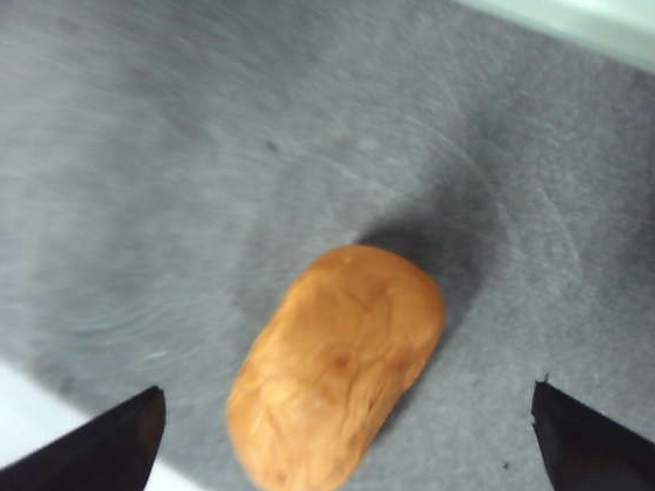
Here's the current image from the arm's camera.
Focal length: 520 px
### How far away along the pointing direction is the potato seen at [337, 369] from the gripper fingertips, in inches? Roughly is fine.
1 in.

